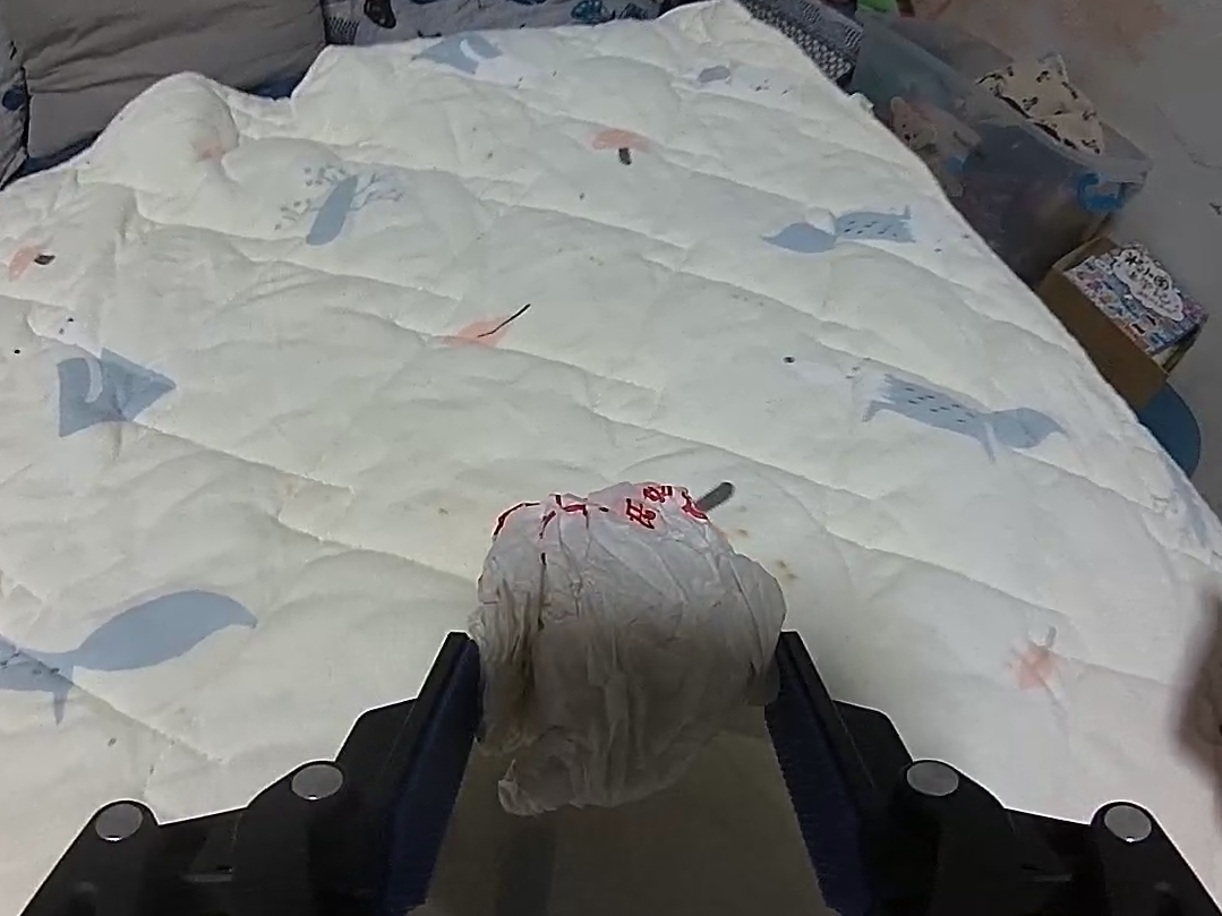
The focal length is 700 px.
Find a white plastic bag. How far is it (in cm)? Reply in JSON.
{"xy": [622, 625], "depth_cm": 11.1}
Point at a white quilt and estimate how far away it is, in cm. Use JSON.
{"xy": [131, 472], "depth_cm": 16.4}
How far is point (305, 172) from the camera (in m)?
0.26
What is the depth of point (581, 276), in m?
0.24
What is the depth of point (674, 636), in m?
0.11
